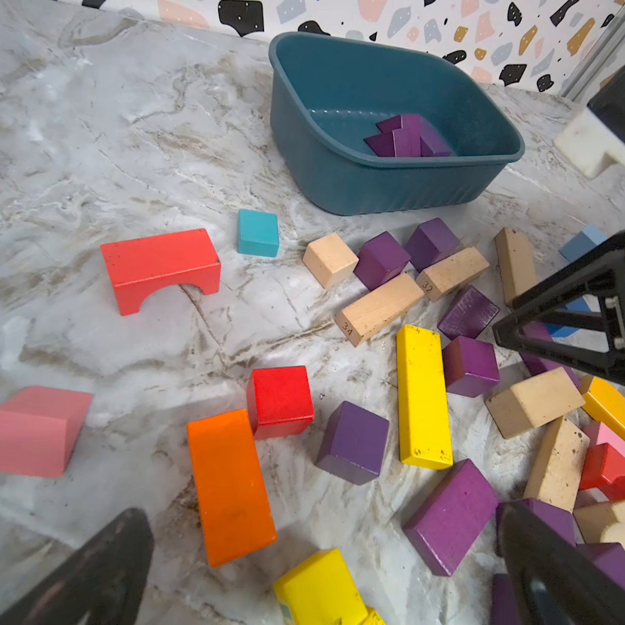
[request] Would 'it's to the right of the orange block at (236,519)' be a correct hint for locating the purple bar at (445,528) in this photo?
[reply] yes
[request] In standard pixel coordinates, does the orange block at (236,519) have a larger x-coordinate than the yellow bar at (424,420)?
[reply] no
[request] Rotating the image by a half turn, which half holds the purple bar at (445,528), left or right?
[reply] left
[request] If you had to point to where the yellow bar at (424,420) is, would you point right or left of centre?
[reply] right
